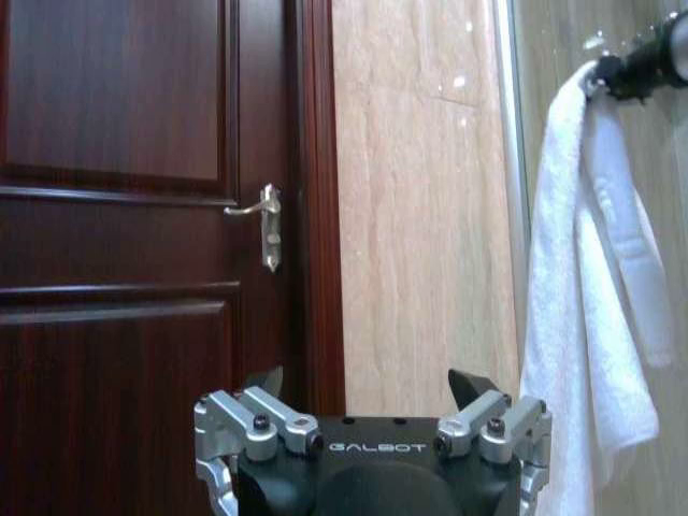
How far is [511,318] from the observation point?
3.031 feet

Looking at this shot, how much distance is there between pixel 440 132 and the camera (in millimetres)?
898

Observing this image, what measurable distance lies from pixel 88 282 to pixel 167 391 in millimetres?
216

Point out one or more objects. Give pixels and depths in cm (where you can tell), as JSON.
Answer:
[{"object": "hanging towel", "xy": [586, 311]}, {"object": "door handle", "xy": [267, 225], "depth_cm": 79.4}]

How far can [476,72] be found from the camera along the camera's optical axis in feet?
3.171

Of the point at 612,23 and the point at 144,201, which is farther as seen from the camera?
the point at 612,23

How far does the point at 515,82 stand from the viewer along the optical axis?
97.3 centimetres

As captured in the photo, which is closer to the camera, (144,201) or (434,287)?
(144,201)

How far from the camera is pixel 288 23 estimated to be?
2.759ft

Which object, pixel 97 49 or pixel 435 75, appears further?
pixel 435 75

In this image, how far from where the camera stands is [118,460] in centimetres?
65.8

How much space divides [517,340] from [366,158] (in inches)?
20.79

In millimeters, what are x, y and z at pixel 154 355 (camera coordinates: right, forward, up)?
(-397, 696, -147)

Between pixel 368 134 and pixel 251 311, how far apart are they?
40.2 cm

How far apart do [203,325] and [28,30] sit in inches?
20.86

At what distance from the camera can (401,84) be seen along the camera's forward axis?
34.19 inches

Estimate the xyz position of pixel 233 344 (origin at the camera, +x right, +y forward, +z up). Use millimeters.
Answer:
(-256, 754, -140)

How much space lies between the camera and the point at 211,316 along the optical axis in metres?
0.743
